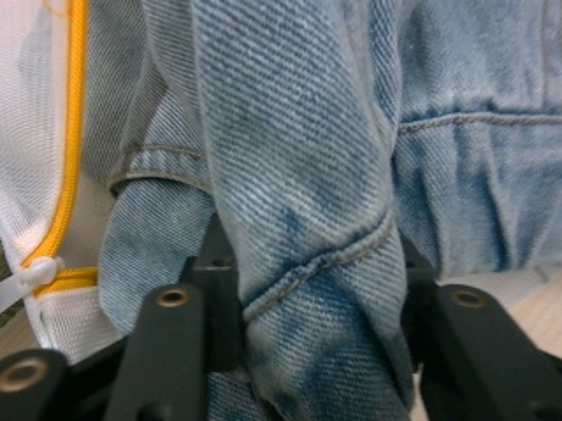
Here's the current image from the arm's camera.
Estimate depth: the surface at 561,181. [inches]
Around 5.9 inches.
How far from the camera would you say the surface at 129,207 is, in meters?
Around 0.089 meters.
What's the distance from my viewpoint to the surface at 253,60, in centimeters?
Around 6.0 centimeters.
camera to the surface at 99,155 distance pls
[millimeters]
Around 123 millimeters.
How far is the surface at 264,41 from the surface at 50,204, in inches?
Around 3.7 inches.
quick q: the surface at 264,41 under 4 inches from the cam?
Yes.
